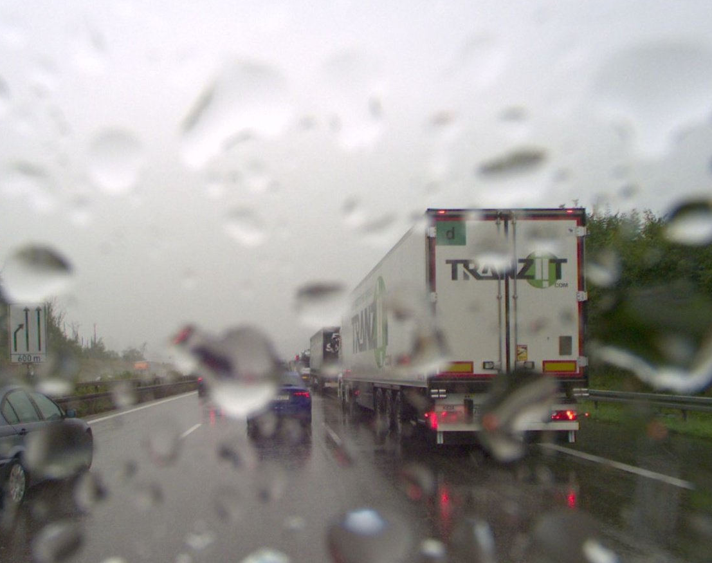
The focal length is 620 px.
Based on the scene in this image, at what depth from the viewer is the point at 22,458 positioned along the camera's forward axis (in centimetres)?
557

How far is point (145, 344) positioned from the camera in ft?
67.7

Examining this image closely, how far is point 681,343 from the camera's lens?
1931cm

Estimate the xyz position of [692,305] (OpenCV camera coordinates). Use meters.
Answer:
(10.94, 0.98, 22.68)

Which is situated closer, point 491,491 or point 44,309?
point 491,491

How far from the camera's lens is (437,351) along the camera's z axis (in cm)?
1032

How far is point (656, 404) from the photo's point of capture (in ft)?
53.3

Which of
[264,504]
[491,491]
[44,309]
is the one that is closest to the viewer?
[491,491]

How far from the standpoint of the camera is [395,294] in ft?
34.1

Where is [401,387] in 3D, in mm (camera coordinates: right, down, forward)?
(673, 1750, 10292)

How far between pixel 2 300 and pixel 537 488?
18.0 meters

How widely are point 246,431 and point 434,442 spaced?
6.66 metres

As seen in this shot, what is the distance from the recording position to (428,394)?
10.3 metres

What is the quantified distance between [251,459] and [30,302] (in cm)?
1002

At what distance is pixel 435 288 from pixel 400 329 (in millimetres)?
846

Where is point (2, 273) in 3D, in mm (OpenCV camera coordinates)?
(-11618, -271, 19133)

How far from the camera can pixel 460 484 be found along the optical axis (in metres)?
7.87

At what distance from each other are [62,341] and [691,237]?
1938 cm

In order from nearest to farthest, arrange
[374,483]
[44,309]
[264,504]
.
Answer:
[374,483], [264,504], [44,309]

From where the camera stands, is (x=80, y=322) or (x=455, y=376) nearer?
(x=455, y=376)

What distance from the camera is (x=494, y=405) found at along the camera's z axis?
34.2 ft

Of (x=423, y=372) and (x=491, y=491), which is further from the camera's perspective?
(x=423, y=372)

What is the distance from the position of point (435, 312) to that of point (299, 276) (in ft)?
86.5
